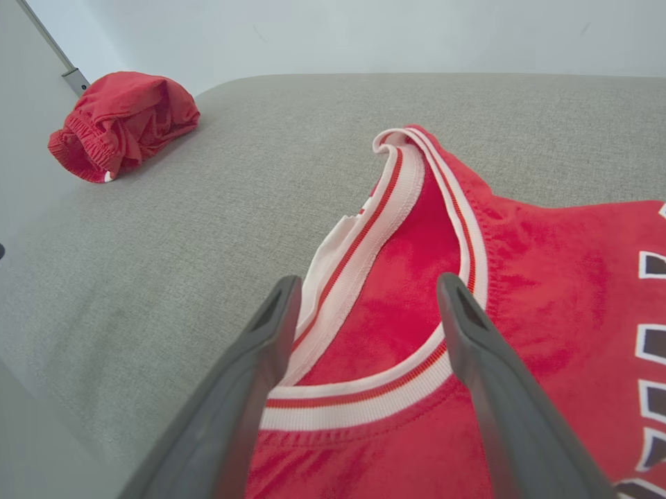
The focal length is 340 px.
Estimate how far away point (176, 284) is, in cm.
25.3
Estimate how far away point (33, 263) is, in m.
0.340
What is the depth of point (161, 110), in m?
0.370
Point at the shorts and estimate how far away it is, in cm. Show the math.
Pixel: (123, 121)
Opposite edges: (93, 82), (146, 160)
Size in the image = sqrt((146 - 93)^2 + (160 - 82)^2) = 94 px
True size: about 9.7 cm
Distance = focal length * true size / size in the image = 340 * 9.7 / 94 = 35.1 cm
